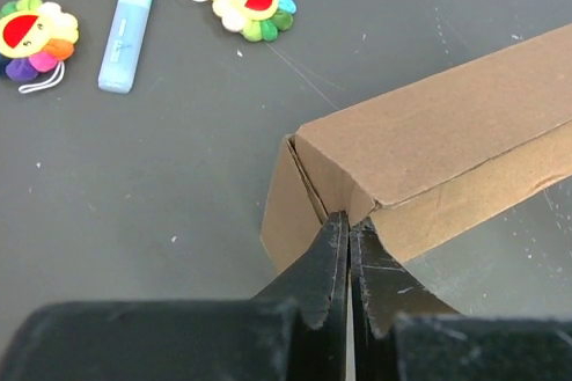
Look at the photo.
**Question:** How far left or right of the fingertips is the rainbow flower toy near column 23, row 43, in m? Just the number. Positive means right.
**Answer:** -0.234

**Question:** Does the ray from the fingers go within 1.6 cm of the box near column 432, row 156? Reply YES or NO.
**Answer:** NO

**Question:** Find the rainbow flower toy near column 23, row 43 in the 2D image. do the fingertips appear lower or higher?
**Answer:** lower

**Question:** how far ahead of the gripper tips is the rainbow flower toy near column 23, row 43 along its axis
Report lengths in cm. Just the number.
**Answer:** 18.8

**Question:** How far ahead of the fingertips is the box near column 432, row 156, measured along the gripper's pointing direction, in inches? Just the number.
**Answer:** 0.7

